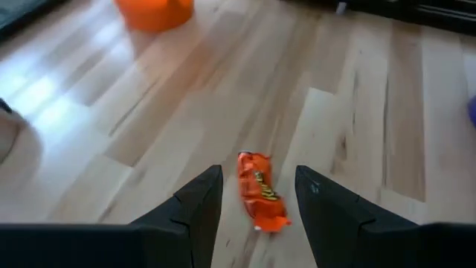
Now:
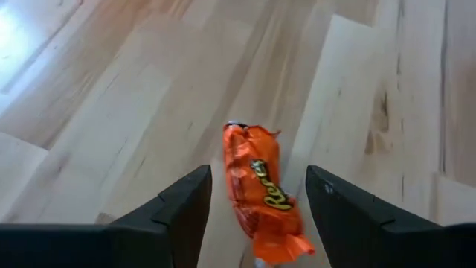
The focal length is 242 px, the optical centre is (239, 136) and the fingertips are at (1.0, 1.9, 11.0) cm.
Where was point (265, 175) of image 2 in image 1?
[262, 180]
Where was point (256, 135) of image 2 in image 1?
[257, 158]
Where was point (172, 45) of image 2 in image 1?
[207, 107]
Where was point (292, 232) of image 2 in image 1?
[279, 214]
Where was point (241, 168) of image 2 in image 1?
[247, 177]
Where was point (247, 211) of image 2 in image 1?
[251, 202]
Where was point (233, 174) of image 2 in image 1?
[242, 181]
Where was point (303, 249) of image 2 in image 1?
[284, 222]
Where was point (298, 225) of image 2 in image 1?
[283, 210]
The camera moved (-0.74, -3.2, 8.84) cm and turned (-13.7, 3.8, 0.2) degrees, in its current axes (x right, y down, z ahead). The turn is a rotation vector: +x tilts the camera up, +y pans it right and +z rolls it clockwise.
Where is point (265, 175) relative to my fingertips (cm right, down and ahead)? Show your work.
Match in image 1: (262, 180)
Lens distortion: small
Corrected for the turn = (262, 180) rotated by (13.7, -3.8, -0.2) degrees = (246, 122)
Disparity in y = 122 − 175 = -53 px
Pixels from centre = 122 − 136 = -14 px
Depth = (focal length × move down − pixels from centre × move ahead) / disparity = (242 × (-3.2) − (-14) × 8.84) / (-53) = (-774.4 − (-123.76)) / (-53) = -650.64 / (-53) = 12.3 cm
Right of the camera = (x − centre x) × depth / focal length = (265 − 239) × 12.3 / 242 = 1.3 cm
Down from the camera = (y − centre y) × depth / focal length = (175 − 136) × 12.3 / 242 = 2.0 cm
Offset = (right, down, depth) − fingertips = (1.3, 2.0, 12.3) − (1.0, 1.9, 11.0) = (0.3, 0.1, 1.3) cm
Between the fingers? maybe
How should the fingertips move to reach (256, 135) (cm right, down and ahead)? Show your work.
Match in image 1: (257, 158)
Lens distortion: small
Corrected for the turn = (257, 158) rotated by (13.7, -3.8, -0.2) degrees = (241, 100)
Disparity in y = 100 − 135 = -35 px
Pixels from centre = 100 − 136 = -36 px
Depth = (focal length × move down − pixels from centre × move ahead) / disparity = (242 × (-3.2) − (-36) × 8.84) / (-35) = (-774.4 − (-318.24)) / (-35) = -456.16 / (-35) = 13.0 cm
Right of the camera = (x − centre x) × depth / focal length = (256 − 239) × 13.0 / 242 = 0.9 cm
Down from the camera = (y − centre y) × depth / focal length = (135 − 136) × 13.0 / 242 = -0.1 cm
Offset = (right, down, depth) − fingertips = (0.9, -0.1, 13.0) − (1.0, 1.9, 11.0) = (-0.1, -2.0, 2.0) cm
Between the fingers? no
